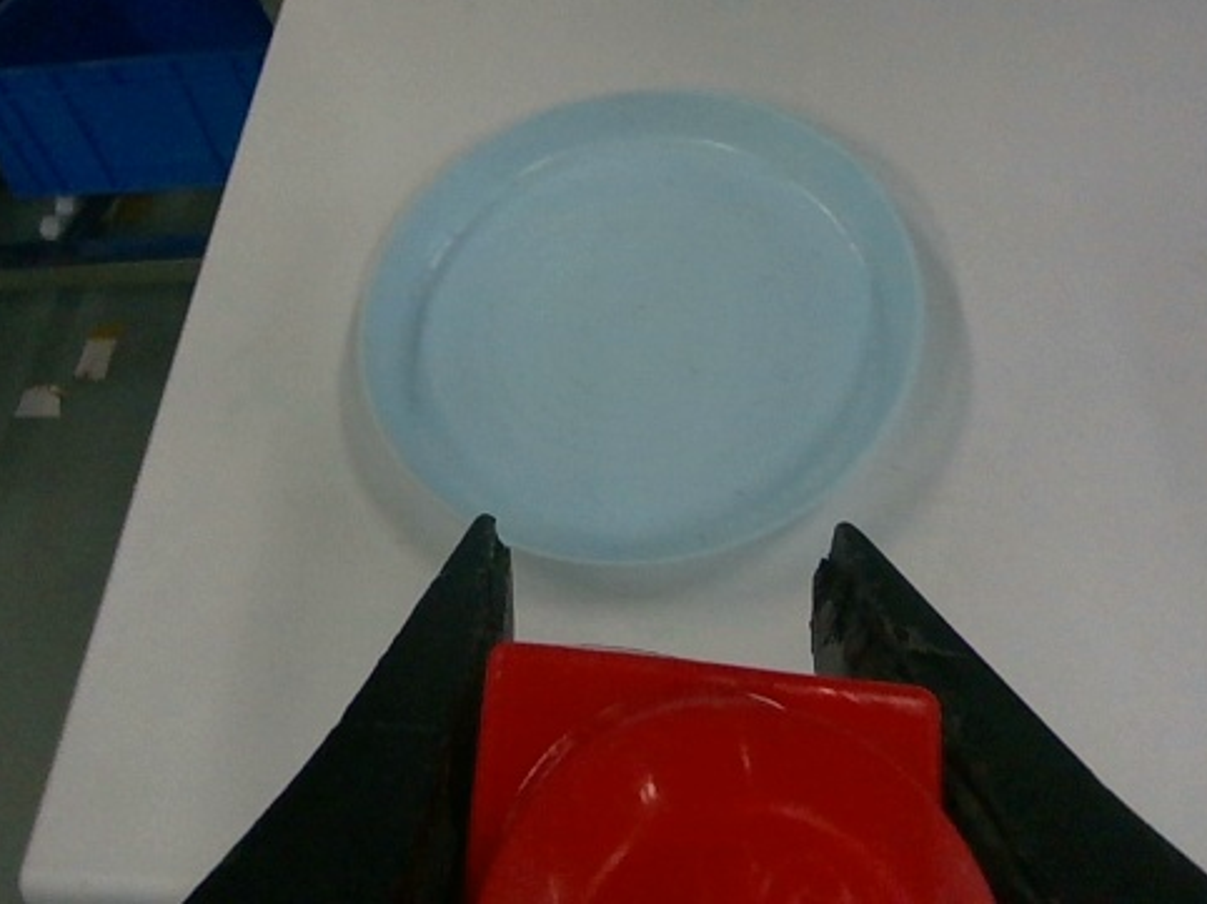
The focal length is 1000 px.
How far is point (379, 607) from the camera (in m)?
0.293
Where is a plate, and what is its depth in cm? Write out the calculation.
Location: (642, 316)
Opposite edges: (361, 329), (920, 329)
Apparent size = 920 − 361 = 559 px
Real size ≈ 18.3 cm
Distance from the camera = focal length × real size ÷ apparent size = 1000 × 18.3 ÷ 559 = 32.7 cm
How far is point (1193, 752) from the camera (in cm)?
24.3
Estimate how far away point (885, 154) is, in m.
0.365
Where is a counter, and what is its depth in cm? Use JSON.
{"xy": [1155, 31], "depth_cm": 38.2}
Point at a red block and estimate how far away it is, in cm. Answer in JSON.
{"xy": [719, 782], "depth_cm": 6.2}
